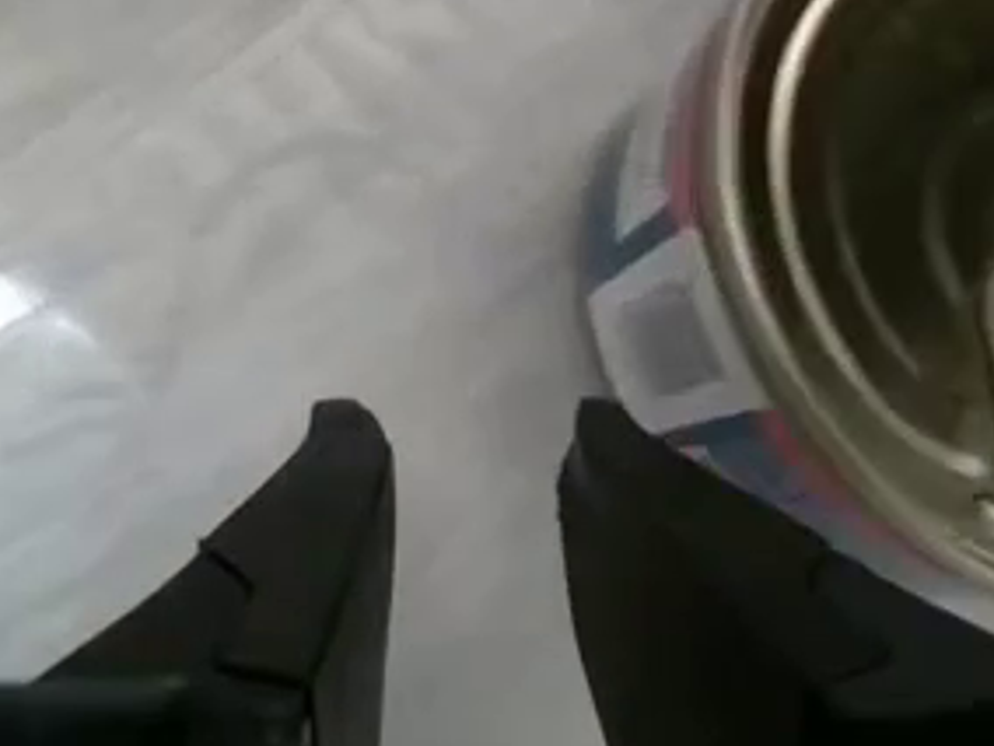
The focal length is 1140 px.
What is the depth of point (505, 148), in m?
0.15
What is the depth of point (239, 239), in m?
0.14
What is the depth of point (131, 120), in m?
0.14
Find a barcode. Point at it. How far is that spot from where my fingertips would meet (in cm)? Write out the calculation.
Where the fingertips would meet: at (472, 464), depth: about 11.0 cm
Barcode: at (673, 355), depth: about 11.8 cm
Forward = object depth - fingertip depth = 11.8 - 11.0 = 0.8 cm
Right of the fingertips: about 2.2 cm
Down from the fingertips: about -1.0 cm
Straight-line distance = sqrt(forward^2 + right^2 + down^2) = sqrt(0.8^2 + 2.2^2 + (-1.0)^2) = 2.5 cm
